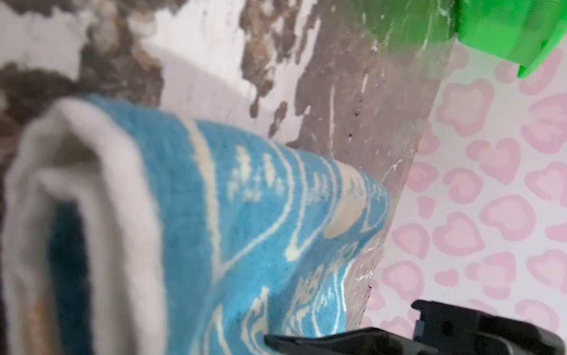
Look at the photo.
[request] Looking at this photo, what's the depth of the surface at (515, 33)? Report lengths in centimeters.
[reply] 47.2 centimeters
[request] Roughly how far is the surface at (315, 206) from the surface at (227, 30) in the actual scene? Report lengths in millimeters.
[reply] 70 millimeters
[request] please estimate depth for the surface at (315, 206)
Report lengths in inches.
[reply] 5.6 inches
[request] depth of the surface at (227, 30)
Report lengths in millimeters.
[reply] 96 millimeters
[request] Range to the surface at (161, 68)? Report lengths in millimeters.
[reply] 77 millimeters
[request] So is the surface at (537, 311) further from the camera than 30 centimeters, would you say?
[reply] yep
